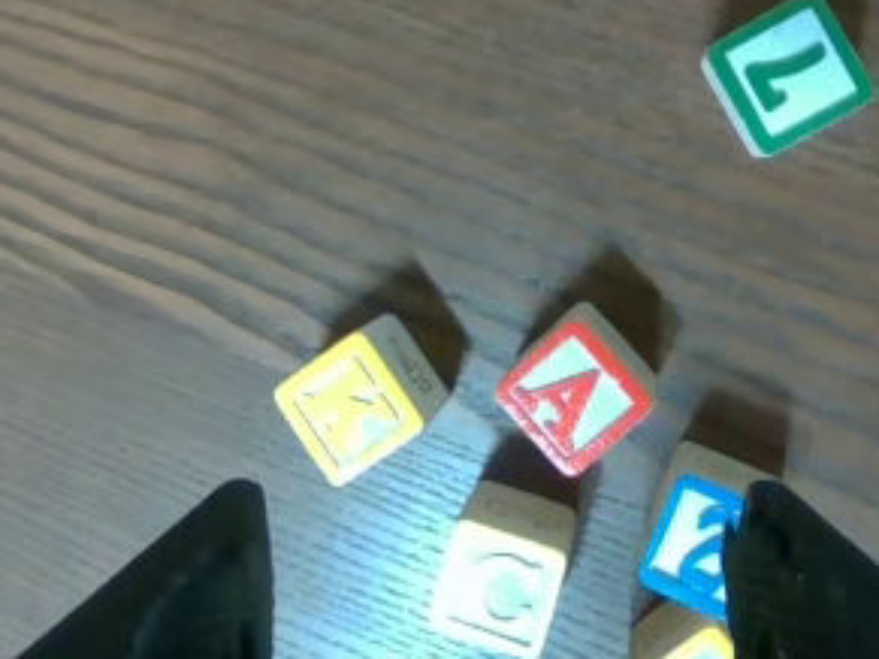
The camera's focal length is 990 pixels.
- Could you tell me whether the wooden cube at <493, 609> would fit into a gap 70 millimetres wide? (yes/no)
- yes
